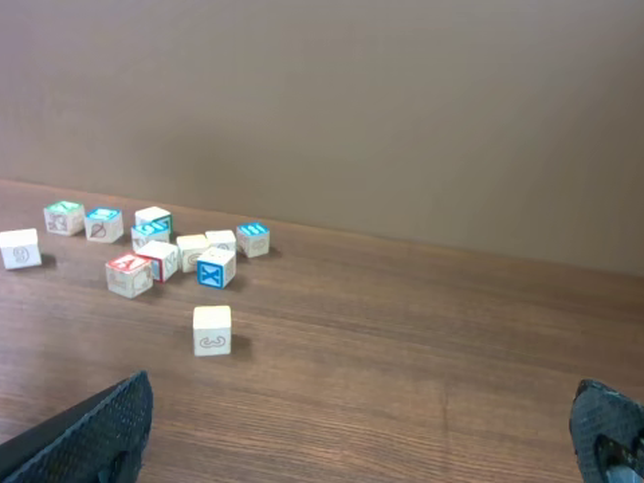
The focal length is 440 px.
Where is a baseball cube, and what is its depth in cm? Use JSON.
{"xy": [105, 230], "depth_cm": 50.7}
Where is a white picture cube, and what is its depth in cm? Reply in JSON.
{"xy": [19, 242], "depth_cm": 43.5}
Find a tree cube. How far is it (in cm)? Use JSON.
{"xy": [63, 213], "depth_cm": 50.9}
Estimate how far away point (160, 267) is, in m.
0.446
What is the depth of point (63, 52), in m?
0.566
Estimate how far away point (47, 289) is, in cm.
41.8
